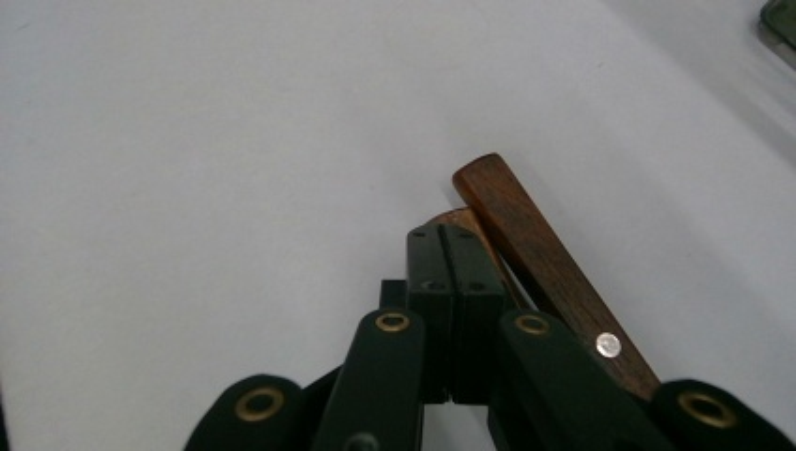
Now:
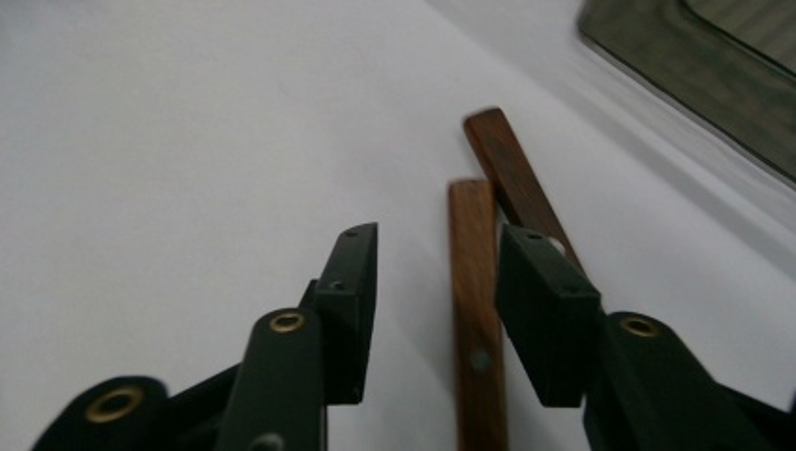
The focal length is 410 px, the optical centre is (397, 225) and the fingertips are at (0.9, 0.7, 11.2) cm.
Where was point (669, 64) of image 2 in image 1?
out of view
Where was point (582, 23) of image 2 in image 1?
[770, 14]
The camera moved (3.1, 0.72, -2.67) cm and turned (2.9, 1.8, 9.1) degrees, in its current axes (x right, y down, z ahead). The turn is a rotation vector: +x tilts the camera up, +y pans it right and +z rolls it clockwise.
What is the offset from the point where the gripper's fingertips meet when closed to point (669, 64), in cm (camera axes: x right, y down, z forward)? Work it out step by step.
Same point in image 1: out of view, so can't triangulate
Depth by eye ~ 15.2 cm
Right of the camera = (x - centre x) * depth / focal length = (669 - 397) * 15.2 / 410 = 10.1 cm
Down from the camera = (y - centre y) * depth / focal length = (64 - 225) * 15.2 / 410 = -6.0 cm
From the fingertips = (right, down, depth) - fingertips = (10.1, -6.0, 15.2) - (0.9, 0.7, 11.2) = (9.2, -6.7, 4.0) cm
Would the fingertips close on that exact spot? no
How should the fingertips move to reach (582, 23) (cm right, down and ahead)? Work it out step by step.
Same point in image 1: (770, 14)
Lens distortion: small
Without the rotation = (770, 14) rotated by (-2.9, -1.8, -9.1) degrees = (704, -7)
Parallax in x = 704 - 582 = 122 px
Pixels from centre = 704 - 397 = 307 px
Depth = (focal length * move right - pixels from centre * move ahead) / parallax = (410 * 3.1 - 307 * (-2.67)) / 122 = (1271 - (-819.69)) / 122 = 2090.69 / 122 = 17.1 cm
Right of the camera = (x - centre x) * depth / focal length = (582 - 397) * 17.1 / 410 = 7.7 cm
Down from the camera = (y - centre y) * depth / focal length = (23 - 225) * 17.1 / 410 = -8.4 cm
From the fingertips = (right, down, depth) - fingertips = (7.7, -8.4, 17.1) - (0.9, 0.7, 11.2) = (6.8, -9.1, 5.9) cm
Would the fingertips close on that exact spot? no
